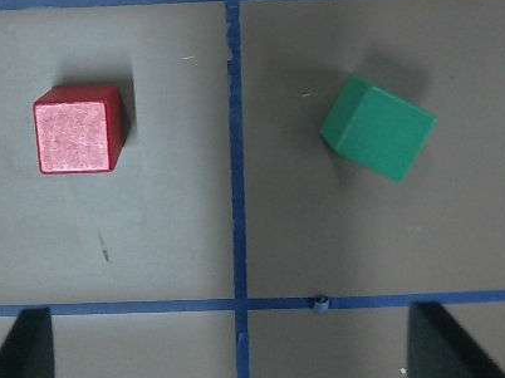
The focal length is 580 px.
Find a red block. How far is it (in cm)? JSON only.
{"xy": [78, 118], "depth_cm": 37.2}
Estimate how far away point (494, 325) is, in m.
0.46
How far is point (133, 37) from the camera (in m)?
0.41
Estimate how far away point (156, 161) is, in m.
0.43
